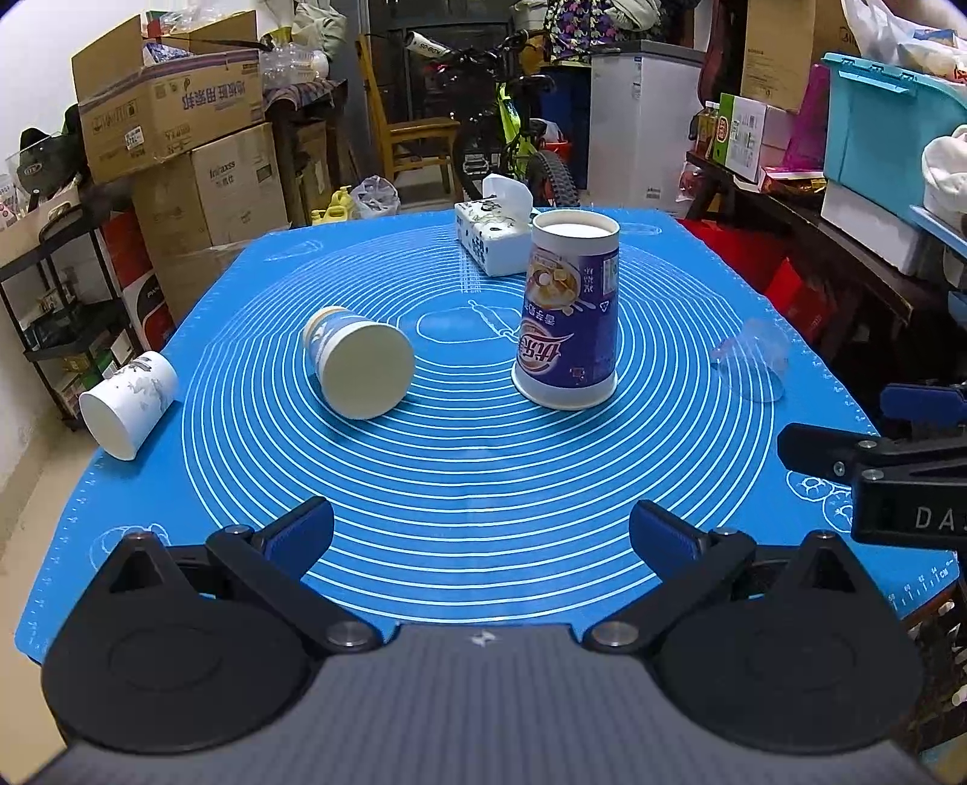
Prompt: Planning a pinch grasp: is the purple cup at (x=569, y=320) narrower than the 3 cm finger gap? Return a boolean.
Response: False

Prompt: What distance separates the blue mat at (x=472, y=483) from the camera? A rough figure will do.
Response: It's roughly 27 cm from the lens.

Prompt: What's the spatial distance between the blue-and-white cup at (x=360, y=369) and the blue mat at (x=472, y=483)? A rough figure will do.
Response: 10 cm or so.

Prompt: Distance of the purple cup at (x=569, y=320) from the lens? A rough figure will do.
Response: 28 cm or so.

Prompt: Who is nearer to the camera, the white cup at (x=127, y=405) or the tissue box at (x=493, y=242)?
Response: The white cup is in front.

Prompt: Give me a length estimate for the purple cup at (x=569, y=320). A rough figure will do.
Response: Around 14 cm, longest side.

